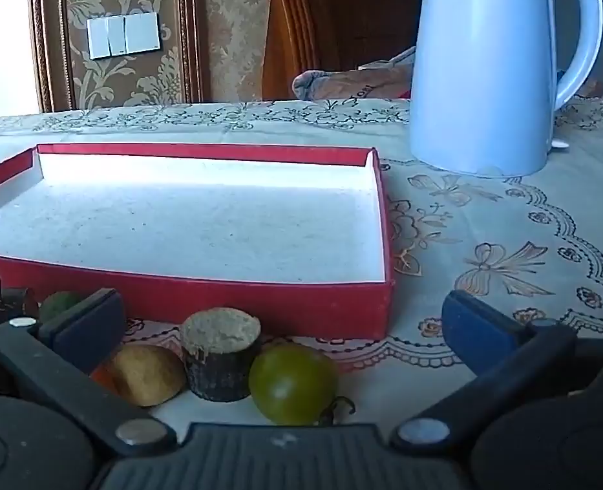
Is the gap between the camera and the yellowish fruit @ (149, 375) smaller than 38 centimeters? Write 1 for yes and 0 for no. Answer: 1
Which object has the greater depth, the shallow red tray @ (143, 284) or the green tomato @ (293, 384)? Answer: the shallow red tray
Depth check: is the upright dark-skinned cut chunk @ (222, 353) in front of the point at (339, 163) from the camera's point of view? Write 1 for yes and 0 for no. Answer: 1
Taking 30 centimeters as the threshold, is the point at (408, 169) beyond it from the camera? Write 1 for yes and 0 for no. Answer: 1
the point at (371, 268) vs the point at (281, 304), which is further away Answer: the point at (371, 268)
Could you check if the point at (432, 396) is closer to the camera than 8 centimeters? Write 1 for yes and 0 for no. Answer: 0
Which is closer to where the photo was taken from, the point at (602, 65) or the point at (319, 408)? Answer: the point at (319, 408)
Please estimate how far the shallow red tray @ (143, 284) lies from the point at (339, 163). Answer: 20.7 centimeters
